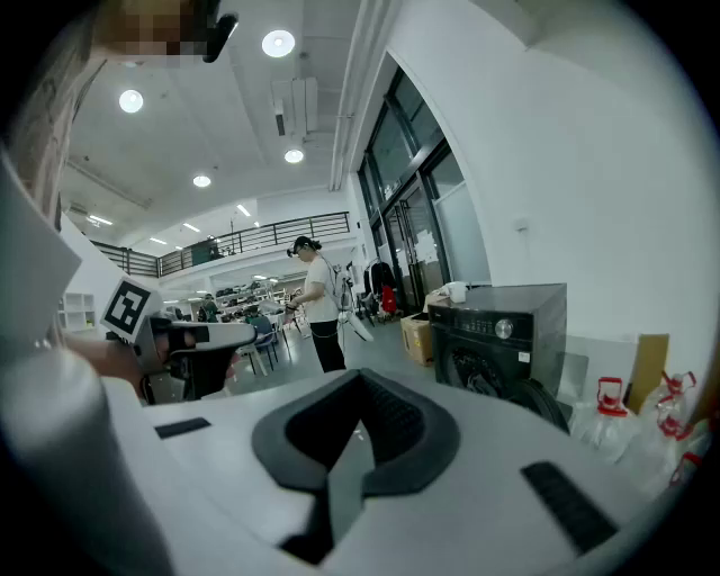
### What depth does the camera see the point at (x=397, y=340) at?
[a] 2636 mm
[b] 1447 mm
[a]

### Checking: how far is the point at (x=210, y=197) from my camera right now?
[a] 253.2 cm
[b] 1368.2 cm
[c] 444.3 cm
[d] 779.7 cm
[c]

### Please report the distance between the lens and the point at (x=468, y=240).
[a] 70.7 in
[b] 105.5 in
[a]

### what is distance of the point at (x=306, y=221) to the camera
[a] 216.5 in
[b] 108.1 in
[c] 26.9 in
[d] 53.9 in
[a]

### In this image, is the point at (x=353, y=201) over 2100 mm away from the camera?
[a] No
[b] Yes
[b]

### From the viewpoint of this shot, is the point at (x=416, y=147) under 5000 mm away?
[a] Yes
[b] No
[a]

